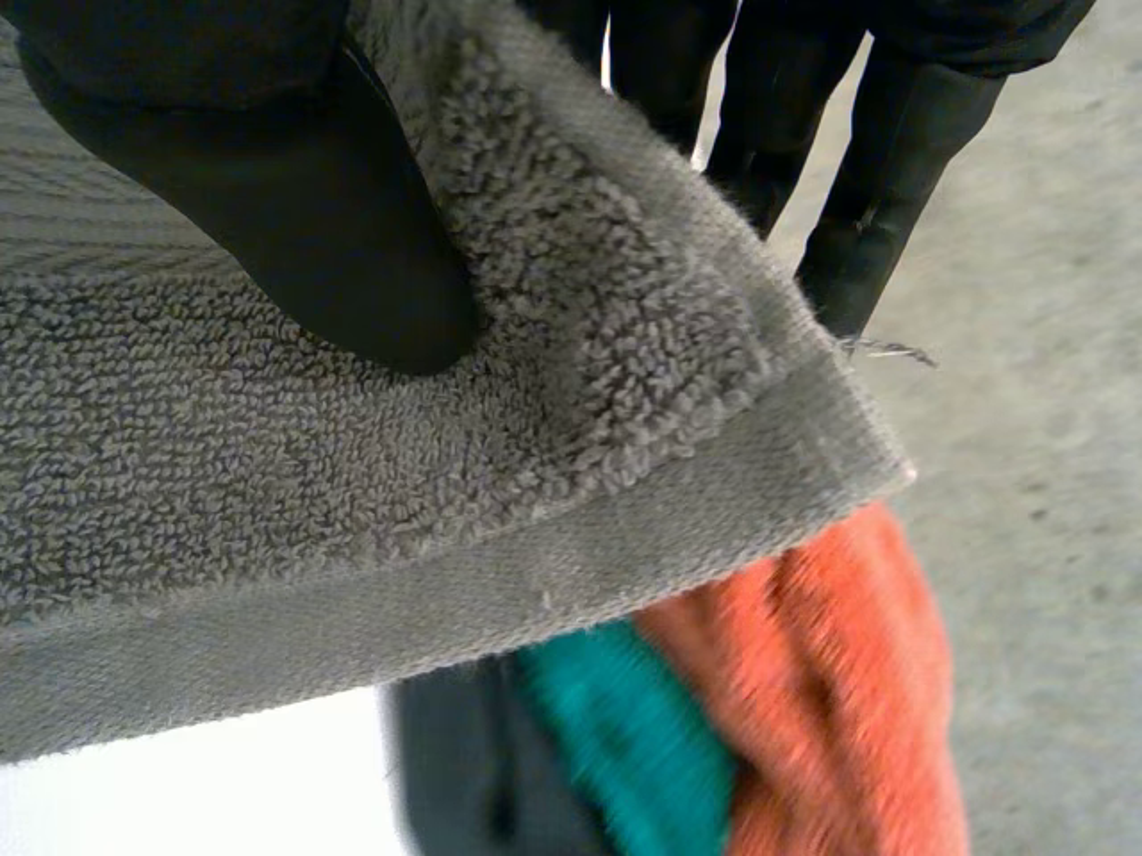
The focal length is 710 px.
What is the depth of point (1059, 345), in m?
0.500
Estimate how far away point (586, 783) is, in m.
0.218
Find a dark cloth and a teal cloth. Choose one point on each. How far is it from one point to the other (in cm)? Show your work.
Dark cloth: at (486, 785), depth ≈ 22.0 cm
Teal cloth: at (645, 757), depth ≈ 20.0 cm
Difference in the image plane ≈ 5.1 cm
Depth difference = 22.0 - 20.0 = 2.0 cm
Straight-line distance = √(difference in the image plane² + depth difference²) = √(5.1² + 2.0²) = 5.5 cm
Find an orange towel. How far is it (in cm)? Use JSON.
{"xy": [814, 658], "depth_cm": 16.0}
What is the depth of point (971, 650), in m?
0.592
